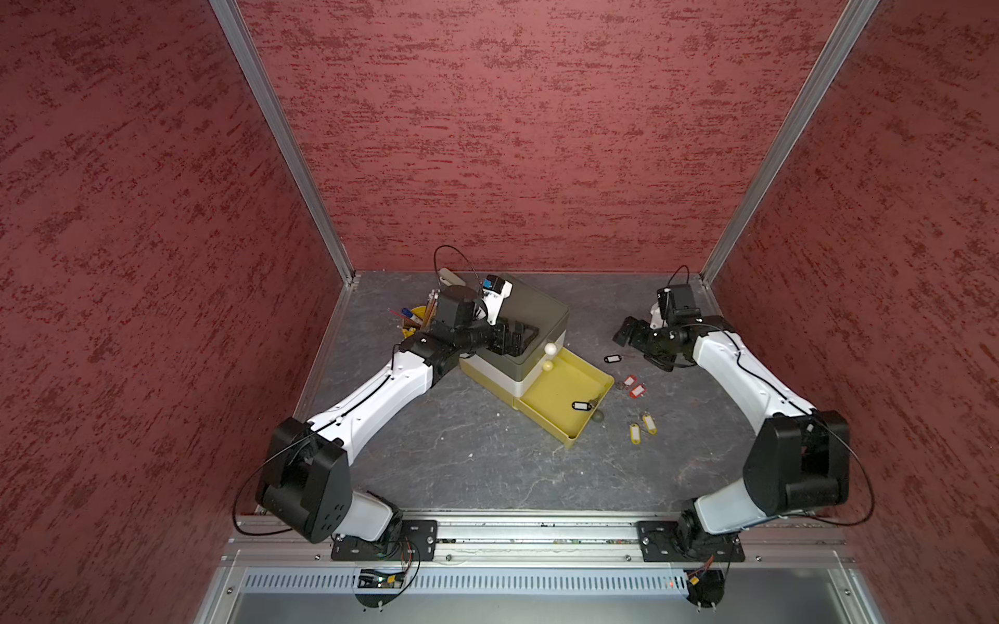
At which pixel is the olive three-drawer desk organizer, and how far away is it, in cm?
(509, 376), 82.9 cm
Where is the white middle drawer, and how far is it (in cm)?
(490, 368), 85.1 cm
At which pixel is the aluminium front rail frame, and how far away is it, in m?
(477, 554), 0.744 m
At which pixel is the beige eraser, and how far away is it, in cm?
(446, 276), 118.4 cm
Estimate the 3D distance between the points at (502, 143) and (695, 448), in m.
0.865
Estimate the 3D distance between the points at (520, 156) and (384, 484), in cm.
83.7
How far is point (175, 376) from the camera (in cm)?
62.9
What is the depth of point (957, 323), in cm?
57.1
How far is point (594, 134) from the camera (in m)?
0.909
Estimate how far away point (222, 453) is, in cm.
72.2
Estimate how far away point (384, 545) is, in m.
0.663
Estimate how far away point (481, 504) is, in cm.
80.2
